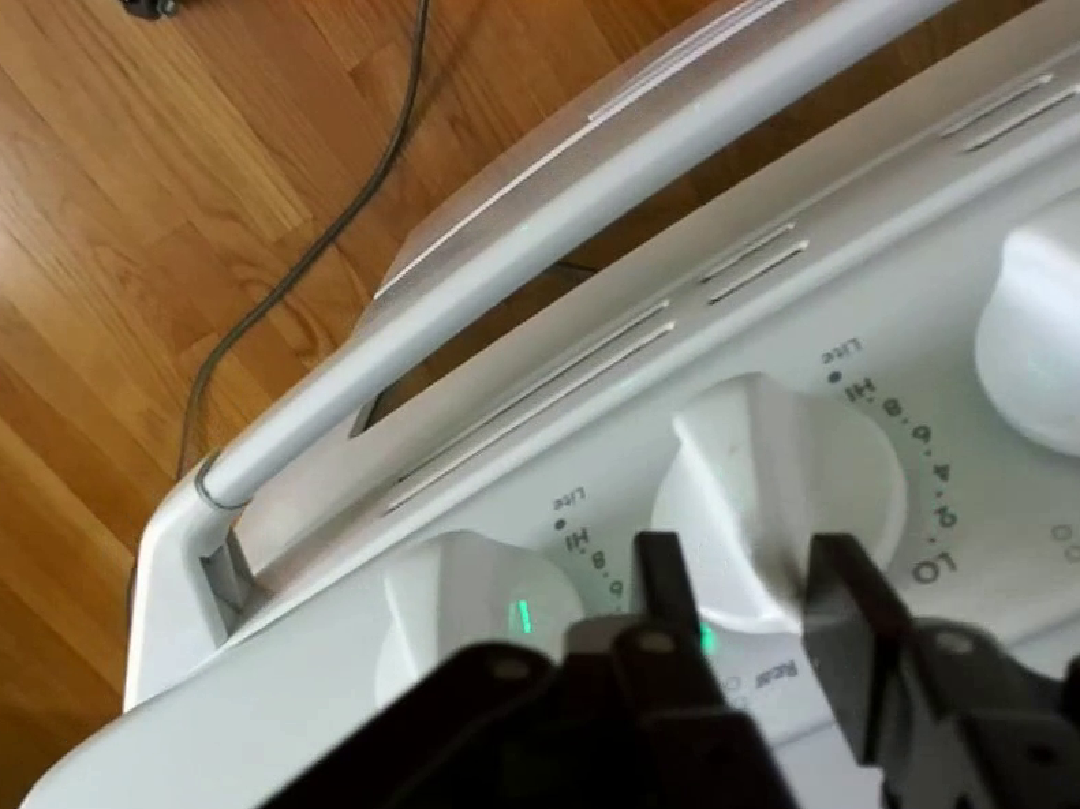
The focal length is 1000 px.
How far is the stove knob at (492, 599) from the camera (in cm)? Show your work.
Physical size ≈ 3.9 cm
Endpoints: (390, 626), (568, 580)
Size in the image = √((568 − 390)² + (626 − 580)²) = 184 px
Depth = focal length × physical size / size in the image = 1000 × 3.9 / 184 = 21.2 cm
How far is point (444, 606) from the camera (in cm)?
20.0
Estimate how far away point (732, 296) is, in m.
0.281
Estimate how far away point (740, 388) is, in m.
0.192
